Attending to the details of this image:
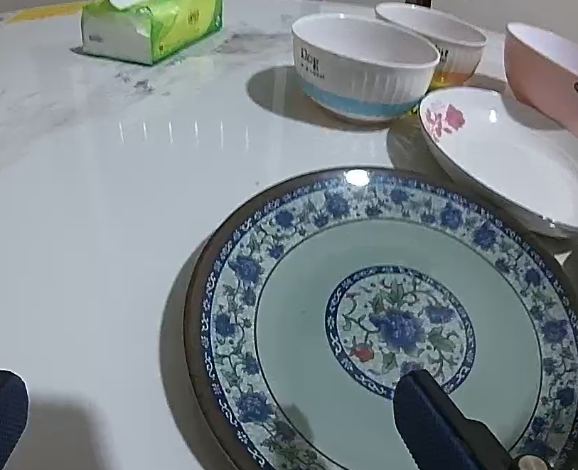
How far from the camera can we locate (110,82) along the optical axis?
35.1cm

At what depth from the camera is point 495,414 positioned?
0.17 metres

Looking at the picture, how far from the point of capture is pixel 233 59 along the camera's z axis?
0.40 metres

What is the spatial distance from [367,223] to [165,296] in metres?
0.11

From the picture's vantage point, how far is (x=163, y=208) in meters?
0.24

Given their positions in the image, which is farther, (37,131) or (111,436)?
(37,131)

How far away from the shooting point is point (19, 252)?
0.20m

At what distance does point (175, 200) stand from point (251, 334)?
10.4 cm

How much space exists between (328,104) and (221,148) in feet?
0.28

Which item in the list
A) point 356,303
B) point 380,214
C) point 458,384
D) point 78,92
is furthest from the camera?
point 78,92

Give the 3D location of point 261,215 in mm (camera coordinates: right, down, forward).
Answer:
(-13, -9, 211)

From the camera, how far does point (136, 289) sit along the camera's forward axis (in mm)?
196

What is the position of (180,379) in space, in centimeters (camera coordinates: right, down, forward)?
(-4.3, 5.9, 16.6)

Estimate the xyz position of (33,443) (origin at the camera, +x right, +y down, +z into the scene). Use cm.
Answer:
(-9.6, 8.2, 13.4)

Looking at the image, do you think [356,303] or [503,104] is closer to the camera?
[356,303]

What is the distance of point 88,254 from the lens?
0.680 feet

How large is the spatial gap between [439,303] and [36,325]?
0.629 feet

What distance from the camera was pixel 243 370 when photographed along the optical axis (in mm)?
160

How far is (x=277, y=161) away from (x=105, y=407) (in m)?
0.18

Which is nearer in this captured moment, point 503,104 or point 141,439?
point 141,439

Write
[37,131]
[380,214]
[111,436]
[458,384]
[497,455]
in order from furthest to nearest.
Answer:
[37,131] → [380,214] → [458,384] → [111,436] → [497,455]

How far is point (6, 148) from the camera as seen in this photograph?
270 millimetres

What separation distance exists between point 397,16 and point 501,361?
36.2 centimetres
